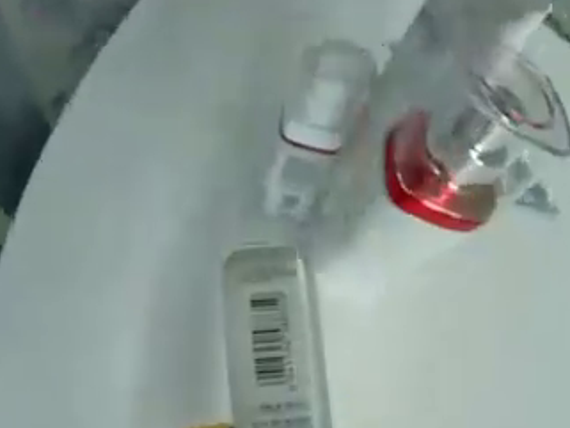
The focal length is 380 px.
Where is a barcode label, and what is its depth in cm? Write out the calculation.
Pixel: (274, 368)
Edge pixels: (267, 294), (274, 386)
Apparent size = sqrt((274 - 267)^2 + (386 - 294)^2) = 92 px
Actual size ≈ 2.6 cm
Distance = focal length * actual size / apparent size = 380 * 2.6 / 92 = 10.7 cm
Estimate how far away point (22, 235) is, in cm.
19.6
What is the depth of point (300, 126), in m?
0.150
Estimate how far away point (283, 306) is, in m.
0.106
